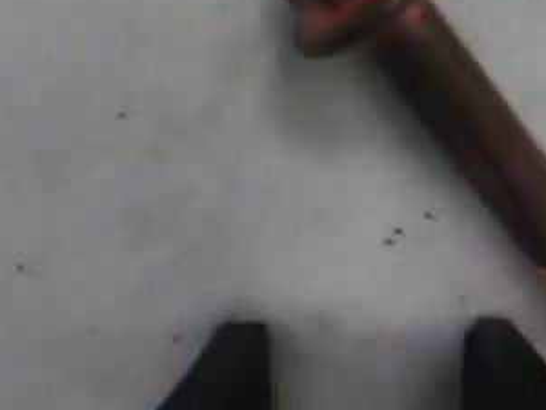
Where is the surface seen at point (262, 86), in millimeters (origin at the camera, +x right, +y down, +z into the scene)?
(-1, -15, 109)

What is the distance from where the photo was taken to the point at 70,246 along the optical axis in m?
0.118

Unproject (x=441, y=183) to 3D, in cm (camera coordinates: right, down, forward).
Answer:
(2.2, -0.3, 11.5)

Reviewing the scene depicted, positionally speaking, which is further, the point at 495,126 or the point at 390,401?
the point at 390,401

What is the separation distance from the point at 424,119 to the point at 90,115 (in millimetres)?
41

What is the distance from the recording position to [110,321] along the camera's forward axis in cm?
12.3

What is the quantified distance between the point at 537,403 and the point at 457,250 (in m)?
0.033

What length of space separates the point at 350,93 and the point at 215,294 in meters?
0.033

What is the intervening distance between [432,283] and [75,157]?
0.050 meters

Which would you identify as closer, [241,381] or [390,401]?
[241,381]

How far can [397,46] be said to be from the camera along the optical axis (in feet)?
0.319

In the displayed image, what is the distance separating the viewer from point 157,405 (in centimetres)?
12.9

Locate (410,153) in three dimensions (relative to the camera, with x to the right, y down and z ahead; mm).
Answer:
(18, -6, 113)

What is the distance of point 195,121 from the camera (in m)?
0.111

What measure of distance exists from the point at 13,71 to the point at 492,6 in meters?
0.058

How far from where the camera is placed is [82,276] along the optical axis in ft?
0.394

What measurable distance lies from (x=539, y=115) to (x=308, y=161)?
30 mm

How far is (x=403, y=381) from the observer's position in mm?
128

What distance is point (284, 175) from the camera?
0.375 ft

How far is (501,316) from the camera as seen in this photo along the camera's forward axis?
12.4 cm
